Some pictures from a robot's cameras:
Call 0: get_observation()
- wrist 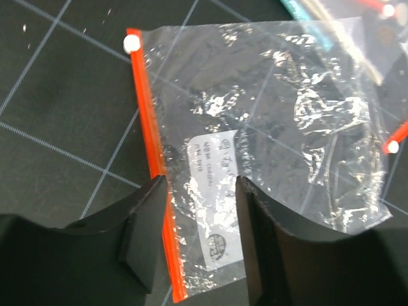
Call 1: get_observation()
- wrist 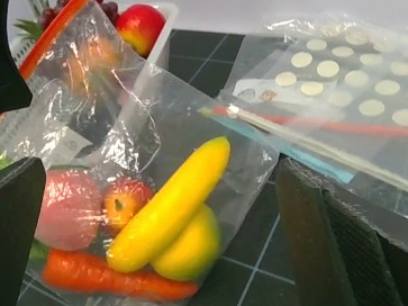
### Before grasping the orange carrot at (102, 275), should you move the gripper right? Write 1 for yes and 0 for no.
0

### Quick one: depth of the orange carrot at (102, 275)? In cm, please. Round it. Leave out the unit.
37

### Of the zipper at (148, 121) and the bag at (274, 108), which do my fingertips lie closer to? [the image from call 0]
zipper

